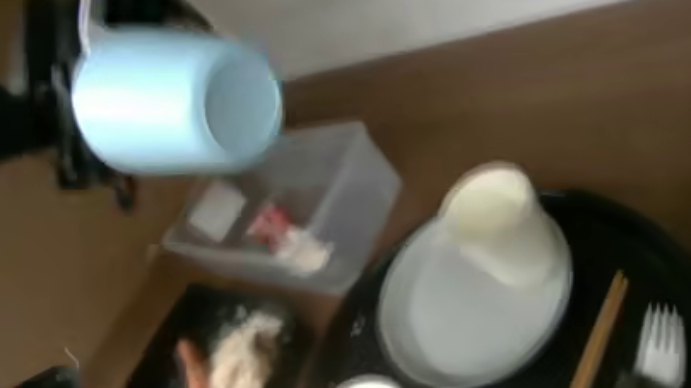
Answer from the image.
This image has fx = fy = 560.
Find the distance between the carrot at x=195, y=364 and the camera.
Answer: About 692 mm.
How much more depth does the red wrapper at x=260, y=223 have than point x=281, y=382?
Answer: I'd say 193 mm.
What's the camera depth reading for point x=599, y=185?
Answer: It's roughly 502 mm from the lens.
